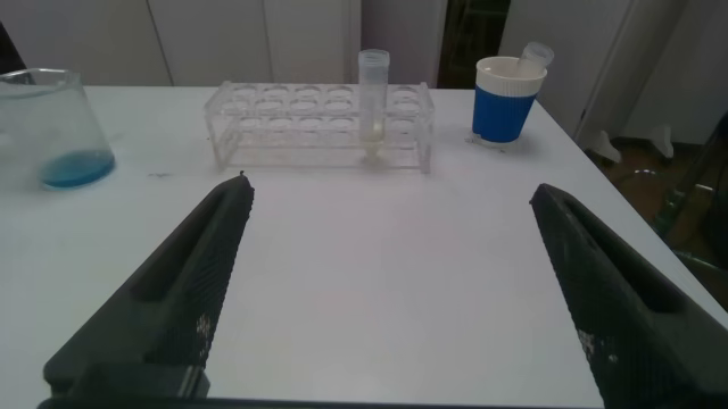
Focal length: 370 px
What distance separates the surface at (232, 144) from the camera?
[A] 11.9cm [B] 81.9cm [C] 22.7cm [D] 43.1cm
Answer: [D] 43.1cm
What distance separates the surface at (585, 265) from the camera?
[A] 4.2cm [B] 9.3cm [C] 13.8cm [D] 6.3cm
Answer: [B] 9.3cm
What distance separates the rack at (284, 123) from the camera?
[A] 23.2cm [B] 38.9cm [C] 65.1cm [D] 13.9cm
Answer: [B] 38.9cm
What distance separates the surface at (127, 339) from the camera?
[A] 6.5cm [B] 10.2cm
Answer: [A] 6.5cm
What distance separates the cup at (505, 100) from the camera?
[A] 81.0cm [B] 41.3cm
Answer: [B] 41.3cm
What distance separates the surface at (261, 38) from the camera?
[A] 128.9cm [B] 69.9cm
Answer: [A] 128.9cm
